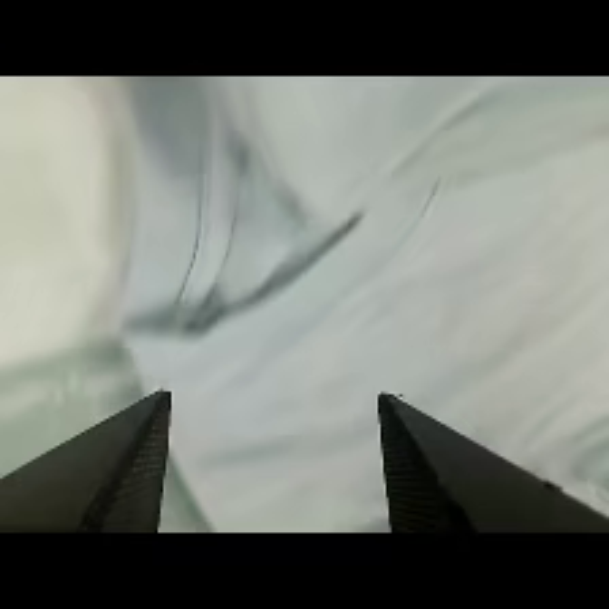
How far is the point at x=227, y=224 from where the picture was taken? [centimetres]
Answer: 21.6 centimetres
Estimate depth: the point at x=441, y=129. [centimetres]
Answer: 22.5 centimetres
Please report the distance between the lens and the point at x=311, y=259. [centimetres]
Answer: 23.8 centimetres
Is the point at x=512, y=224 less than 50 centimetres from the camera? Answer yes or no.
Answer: yes
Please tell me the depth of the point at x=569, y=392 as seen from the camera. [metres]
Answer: 0.357 metres
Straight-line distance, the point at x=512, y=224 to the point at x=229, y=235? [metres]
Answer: 0.120 metres
